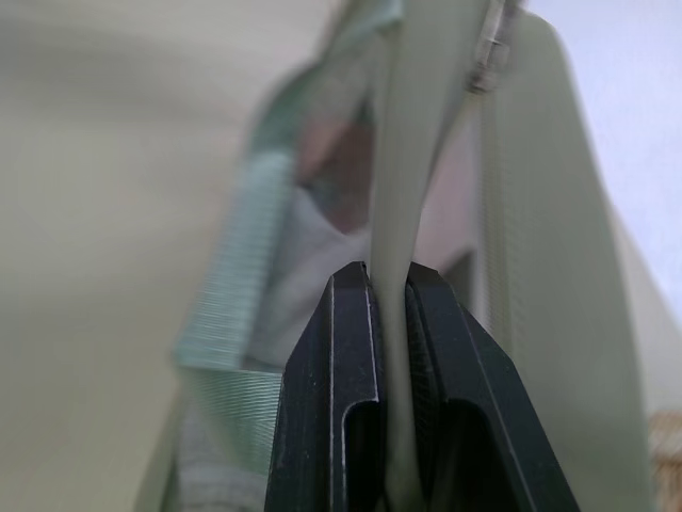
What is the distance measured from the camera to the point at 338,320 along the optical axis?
0.067 m

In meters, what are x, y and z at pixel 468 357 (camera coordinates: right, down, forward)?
(0.019, 0.015, 0.062)

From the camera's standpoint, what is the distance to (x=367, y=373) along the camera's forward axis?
0.194ft

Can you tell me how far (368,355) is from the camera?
6.1 centimetres

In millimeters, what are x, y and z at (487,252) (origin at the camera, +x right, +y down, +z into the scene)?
(36, -1, 100)

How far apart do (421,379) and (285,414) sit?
2.0cm

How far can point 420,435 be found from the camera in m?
0.062

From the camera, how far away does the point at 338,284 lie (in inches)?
2.92

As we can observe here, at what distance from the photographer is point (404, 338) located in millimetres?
70

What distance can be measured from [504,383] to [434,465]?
0.015 metres

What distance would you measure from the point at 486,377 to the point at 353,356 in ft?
0.063

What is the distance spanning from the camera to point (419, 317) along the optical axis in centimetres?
6.8

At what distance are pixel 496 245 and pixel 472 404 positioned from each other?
0.053 meters

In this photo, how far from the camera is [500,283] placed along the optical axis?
95 millimetres

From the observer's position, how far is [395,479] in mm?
61

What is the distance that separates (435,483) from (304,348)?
2.7 centimetres

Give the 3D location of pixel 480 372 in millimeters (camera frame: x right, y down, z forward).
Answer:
(21, 17, 60)
